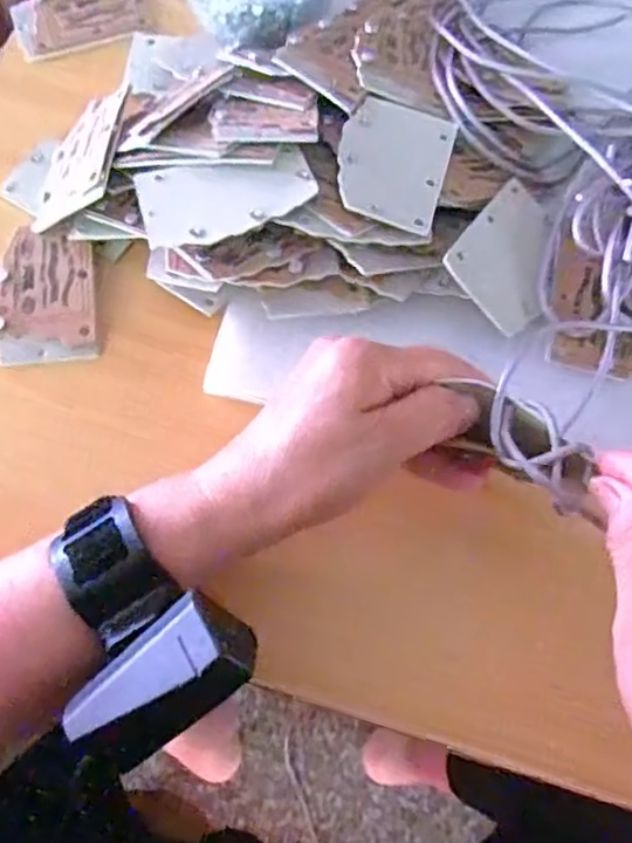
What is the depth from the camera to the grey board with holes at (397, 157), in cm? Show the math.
Edges: (408, 107), (375, 220)
True span parallel to the image plane ≈ 6.0 cm
Apparent span = √((408 − 375)² + (220 − 107)²) = 118 px
Focal length ≈ 740 px
Depth = focal length × true span ÷ apparent span = 740 × 6.0 ÷ 118 = 37.6 cm
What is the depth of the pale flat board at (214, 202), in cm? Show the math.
Edges: (141, 215), (318, 183)
True span parallel to the image plane ≈ 8.8 cm
Apparent span = √((318 − 141)² + (215 − 183)²) = 180 px
Depth = focal length × true span ÷ apparent span = 740 × 8.8 ÷ 180 = 36.2 cm
